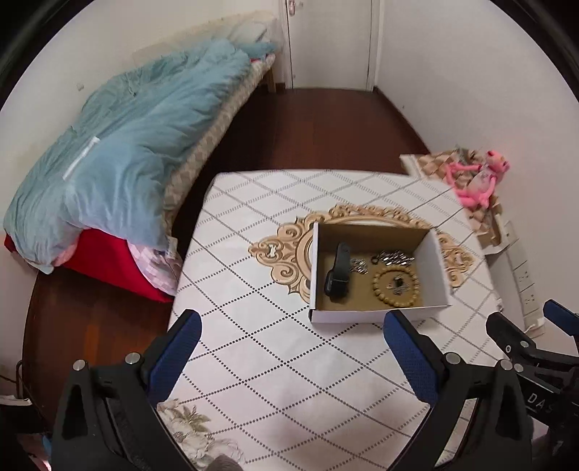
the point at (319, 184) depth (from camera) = 43.6 cm
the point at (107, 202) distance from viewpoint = 30.7 cm
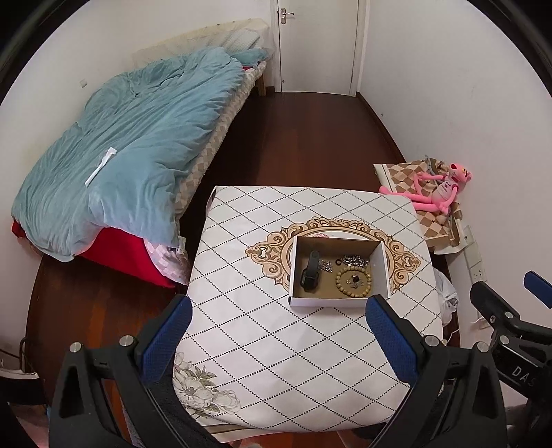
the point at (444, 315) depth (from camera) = 61.4 cm
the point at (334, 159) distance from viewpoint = 131.6 cm
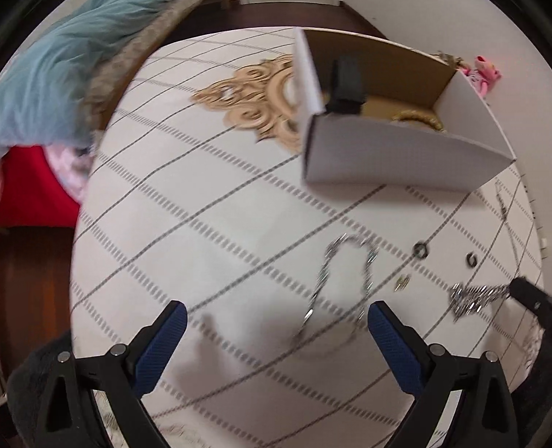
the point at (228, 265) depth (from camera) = 14.3 cm
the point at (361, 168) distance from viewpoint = 14.0 cm
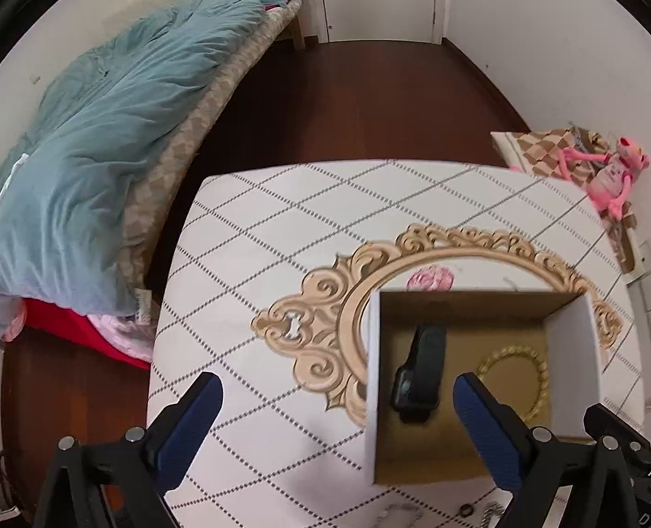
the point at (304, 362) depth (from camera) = 22.7 cm
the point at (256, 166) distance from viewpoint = 101.2 cm
